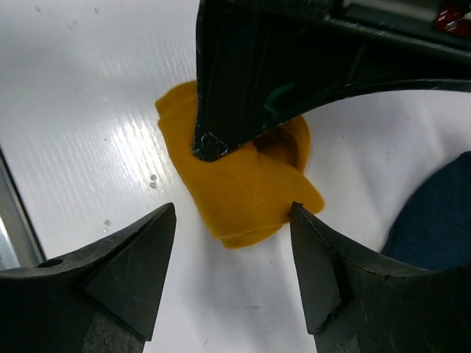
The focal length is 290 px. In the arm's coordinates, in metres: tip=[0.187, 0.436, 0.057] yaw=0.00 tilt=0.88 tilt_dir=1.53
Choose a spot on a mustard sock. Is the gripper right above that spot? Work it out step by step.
Mustard sock: at (244, 191)
Spot straight below the gripper: (231, 210)
Offset right in the picture ≈ 0.006 m
Offset up in the picture ≈ 0.010 m
Picture right, in the arm's axes = (cos(yaw), sin(yaw)) = (cos(0.00), sin(0.00)) = (1.000, 0.000)
Picture up, in the arm's axes = (-sin(yaw), cos(yaw)) = (0.000, 1.000)
Move = offset right × picture right + offset up × picture up = 0.006 × (1.000, 0.000) + 0.010 × (0.000, 1.000) = (0.006, 0.010) m
Target = tip + move = (0.187, 0.436) + (0.006, 0.010) = (0.193, 0.446) m
Distance to move = √(0.006² + 0.010²) = 0.012 m
Lined up (within 0.02 m)? 0.012 < 0.02, so yes
